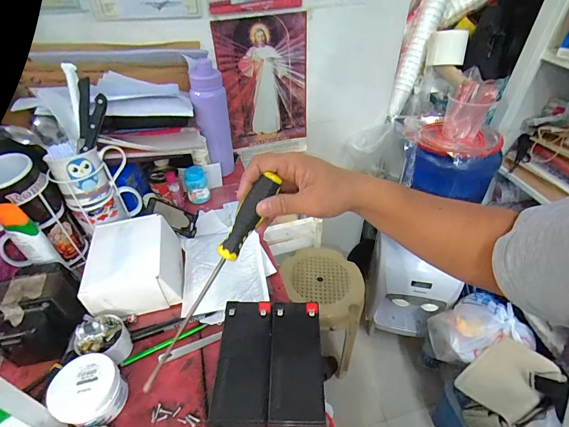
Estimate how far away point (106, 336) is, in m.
0.446
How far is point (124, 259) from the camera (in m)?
0.525
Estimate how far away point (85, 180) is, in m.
0.542
